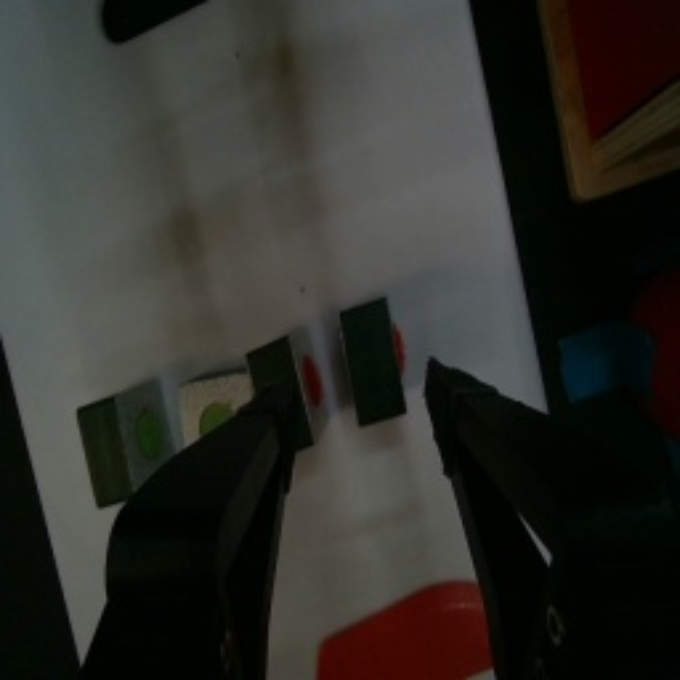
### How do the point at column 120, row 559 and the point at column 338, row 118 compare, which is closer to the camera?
point at column 120, row 559

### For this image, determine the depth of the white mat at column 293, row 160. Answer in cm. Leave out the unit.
21.3

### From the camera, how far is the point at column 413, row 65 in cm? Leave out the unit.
20.4

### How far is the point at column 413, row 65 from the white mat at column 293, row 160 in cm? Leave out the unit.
6.9

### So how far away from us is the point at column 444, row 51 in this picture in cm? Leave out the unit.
20.2

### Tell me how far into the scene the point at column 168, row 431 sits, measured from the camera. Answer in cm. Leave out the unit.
22.2

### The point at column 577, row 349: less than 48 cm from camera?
yes

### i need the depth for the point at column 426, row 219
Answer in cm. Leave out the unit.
20.5

